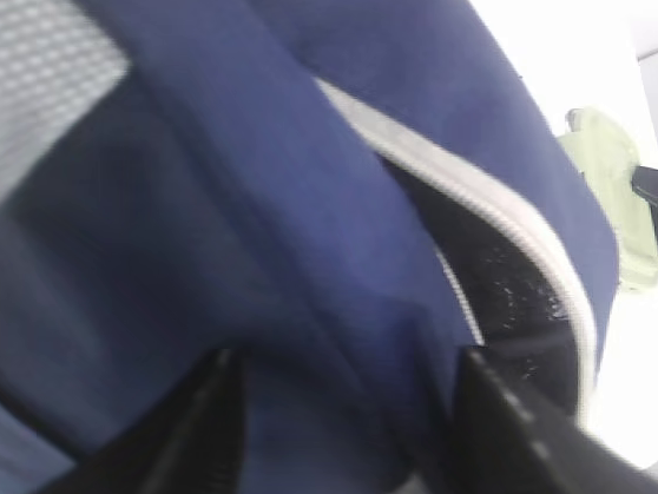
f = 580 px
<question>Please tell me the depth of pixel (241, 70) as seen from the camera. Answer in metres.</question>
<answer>0.092 metres.</answer>
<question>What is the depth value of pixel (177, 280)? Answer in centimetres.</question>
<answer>11.1 centimetres.</answer>
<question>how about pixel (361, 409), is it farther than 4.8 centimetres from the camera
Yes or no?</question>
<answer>Yes.</answer>
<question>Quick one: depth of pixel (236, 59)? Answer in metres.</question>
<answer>0.092 metres.</answer>
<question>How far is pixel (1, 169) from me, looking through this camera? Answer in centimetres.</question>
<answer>9.3 centimetres.</answer>
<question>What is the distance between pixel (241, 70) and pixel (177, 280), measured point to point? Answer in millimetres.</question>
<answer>42 millimetres.</answer>
